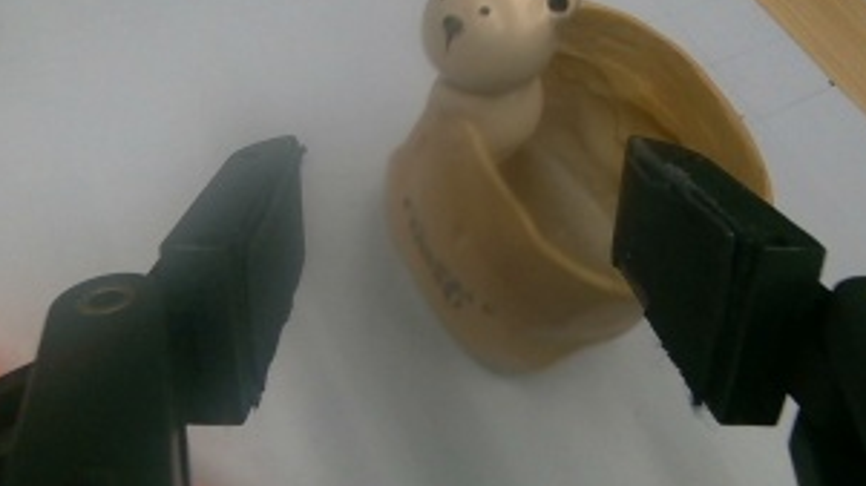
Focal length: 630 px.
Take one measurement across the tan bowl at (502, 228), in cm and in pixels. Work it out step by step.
Real span: about 9.2 cm
Edge pixels: (424, 294), (716, 89)
Span in pixels = sqrt((716 - 424)^2 + (294 - 89)^2) = 357 px
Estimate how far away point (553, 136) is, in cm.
17.8
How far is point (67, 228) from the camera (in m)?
0.18
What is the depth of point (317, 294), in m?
0.19
